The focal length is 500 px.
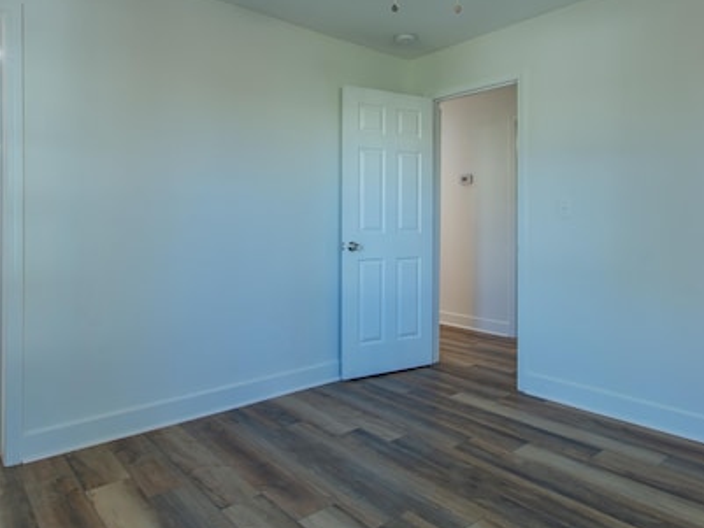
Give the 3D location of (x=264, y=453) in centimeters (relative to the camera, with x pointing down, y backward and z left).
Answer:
(96, -262, 45)

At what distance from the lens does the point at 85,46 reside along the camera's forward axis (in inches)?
100

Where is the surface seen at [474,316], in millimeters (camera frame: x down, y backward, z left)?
(555, -5495, -1345)

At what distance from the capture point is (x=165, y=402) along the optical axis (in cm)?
296

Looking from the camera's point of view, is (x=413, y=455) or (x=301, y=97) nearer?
(x=413, y=455)

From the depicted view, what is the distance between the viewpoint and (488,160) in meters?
5.23

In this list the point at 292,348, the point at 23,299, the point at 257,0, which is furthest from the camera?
the point at 292,348

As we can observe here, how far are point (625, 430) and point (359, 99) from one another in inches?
108

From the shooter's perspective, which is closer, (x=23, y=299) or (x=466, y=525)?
(x=466, y=525)

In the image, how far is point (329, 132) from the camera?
3636mm

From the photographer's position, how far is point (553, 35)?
3142mm

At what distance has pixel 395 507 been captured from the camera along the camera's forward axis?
2137mm

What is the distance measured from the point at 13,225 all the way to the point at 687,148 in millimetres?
3536

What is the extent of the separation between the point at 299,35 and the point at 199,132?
3.52 ft

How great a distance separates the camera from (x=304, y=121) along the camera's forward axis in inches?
138

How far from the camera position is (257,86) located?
3218 millimetres

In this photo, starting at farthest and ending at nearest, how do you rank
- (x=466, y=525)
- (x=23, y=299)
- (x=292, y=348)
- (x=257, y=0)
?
(x=292, y=348), (x=257, y=0), (x=23, y=299), (x=466, y=525)

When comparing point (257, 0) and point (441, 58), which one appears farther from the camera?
point (441, 58)

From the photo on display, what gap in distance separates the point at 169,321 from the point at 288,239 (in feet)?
3.15

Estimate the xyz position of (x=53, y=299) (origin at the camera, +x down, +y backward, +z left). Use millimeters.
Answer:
(170, -2556, 1526)

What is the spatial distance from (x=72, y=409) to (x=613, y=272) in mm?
3147

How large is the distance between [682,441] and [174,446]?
107 inches

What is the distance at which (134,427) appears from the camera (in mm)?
2850
